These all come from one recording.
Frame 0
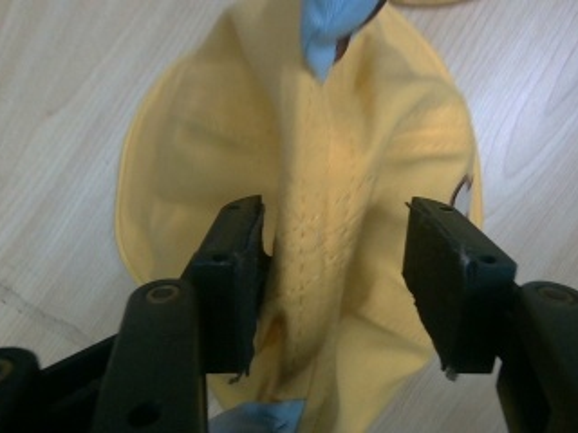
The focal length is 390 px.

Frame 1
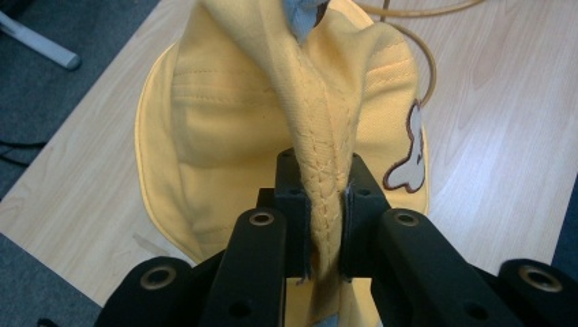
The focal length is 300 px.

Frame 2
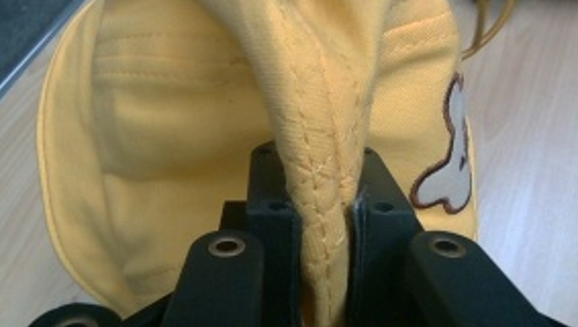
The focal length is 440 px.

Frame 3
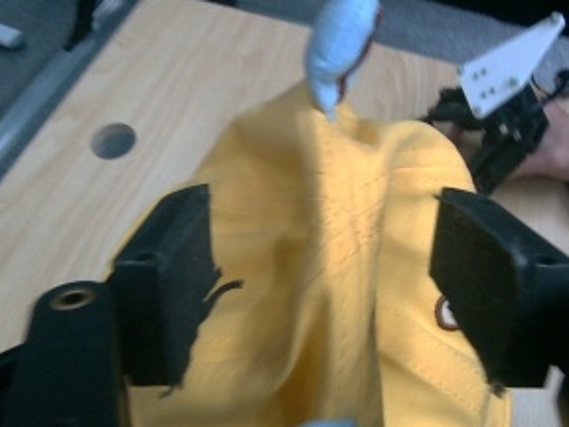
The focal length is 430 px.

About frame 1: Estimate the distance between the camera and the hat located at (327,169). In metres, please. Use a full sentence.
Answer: The hat located at (327,169) lies at roughly 0.084 m from the camera.
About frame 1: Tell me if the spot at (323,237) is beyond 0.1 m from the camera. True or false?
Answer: False.
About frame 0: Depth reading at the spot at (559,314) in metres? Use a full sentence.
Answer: From where the picture was taken, the spot at (559,314) is about 0.063 m away.
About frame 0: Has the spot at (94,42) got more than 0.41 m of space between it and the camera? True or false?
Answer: False.
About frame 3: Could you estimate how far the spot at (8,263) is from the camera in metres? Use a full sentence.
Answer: From the lens, the spot at (8,263) is about 0.407 m away.
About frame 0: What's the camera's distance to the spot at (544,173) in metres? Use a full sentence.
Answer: The spot at (544,173) appears at a camera distance of 0.203 m.
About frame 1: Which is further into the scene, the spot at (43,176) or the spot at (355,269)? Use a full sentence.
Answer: Of the spot at (43,176) and the spot at (355,269), the more distant from the viewpoint is the spot at (43,176).
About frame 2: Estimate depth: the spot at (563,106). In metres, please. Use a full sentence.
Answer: The photo places the spot at (563,106) at a depth of 0.429 m.
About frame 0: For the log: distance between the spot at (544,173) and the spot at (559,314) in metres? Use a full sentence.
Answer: The estimated distance from the spot at (559,314) to the spot at (544,173) is 0.171 m.
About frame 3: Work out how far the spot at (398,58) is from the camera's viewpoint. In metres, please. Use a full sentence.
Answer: From the lens, the spot at (398,58) is about 0.532 m away.
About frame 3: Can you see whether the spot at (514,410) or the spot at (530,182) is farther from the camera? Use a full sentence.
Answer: Given the spot at (514,410) and the spot at (530,182), the farther one from the lens is the spot at (530,182).
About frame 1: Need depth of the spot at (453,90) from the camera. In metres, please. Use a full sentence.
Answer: Measured from the camera, the spot at (453,90) is 0.363 m away.
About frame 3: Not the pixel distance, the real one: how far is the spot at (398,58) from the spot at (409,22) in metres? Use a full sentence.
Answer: A string stretched from the spot at (398,58) to the spot at (409,22) would measure 0.993 m.
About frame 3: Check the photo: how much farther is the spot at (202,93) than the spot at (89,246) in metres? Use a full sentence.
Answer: Behind the spot at (89,246), at a greater camera distance, sits the spot at (202,93), by 0.088 m.
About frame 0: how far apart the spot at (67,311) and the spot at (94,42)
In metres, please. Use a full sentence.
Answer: A string stretched from the spot at (67,311) to the spot at (94,42) would measure 0.148 m.
